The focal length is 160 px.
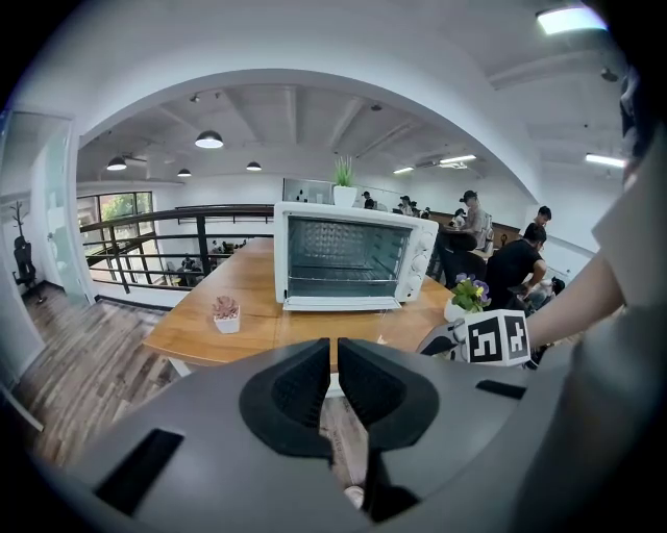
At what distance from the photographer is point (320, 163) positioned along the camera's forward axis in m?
5.263

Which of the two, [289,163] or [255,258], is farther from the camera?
[289,163]

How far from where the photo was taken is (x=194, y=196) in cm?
423.7

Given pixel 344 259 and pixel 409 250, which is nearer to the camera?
pixel 409 250

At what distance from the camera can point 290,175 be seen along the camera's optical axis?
528.1 centimetres

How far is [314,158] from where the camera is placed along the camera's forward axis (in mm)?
5141

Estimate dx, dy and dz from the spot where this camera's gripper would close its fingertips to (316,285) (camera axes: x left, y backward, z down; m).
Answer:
(0.049, -0.299, 0.007)

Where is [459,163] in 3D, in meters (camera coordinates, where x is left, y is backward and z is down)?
(-3.771, -3.457, -2.950)

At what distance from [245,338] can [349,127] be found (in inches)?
203.51

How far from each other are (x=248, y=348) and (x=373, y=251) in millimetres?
523

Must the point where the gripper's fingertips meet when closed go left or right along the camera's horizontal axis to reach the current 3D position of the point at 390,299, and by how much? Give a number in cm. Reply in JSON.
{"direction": "right", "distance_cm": 16.7}

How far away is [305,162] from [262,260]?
580.9 centimetres

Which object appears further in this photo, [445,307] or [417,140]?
[417,140]

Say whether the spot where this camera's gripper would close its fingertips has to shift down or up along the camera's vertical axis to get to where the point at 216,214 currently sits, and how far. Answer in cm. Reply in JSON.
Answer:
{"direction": "up", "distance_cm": 43.1}

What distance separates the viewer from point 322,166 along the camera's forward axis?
5.313 m

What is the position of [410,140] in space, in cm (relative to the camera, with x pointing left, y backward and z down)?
(-221.8, -353.1, -350.5)

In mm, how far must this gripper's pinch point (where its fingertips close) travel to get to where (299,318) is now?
296

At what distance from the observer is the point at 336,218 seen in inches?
13.35

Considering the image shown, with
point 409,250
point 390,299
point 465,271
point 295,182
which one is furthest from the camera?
point 295,182

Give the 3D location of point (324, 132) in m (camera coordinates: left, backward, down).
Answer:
(0.225, -4.007, -3.994)

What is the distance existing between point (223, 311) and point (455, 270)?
48.02 inches

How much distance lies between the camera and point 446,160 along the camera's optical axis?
3.665m

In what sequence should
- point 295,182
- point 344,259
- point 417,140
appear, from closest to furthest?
point 344,259 → point 417,140 → point 295,182

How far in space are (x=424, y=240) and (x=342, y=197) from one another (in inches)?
9.57

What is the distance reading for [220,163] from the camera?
414.5cm

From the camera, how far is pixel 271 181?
5.179 meters

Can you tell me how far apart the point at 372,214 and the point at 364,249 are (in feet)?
0.995
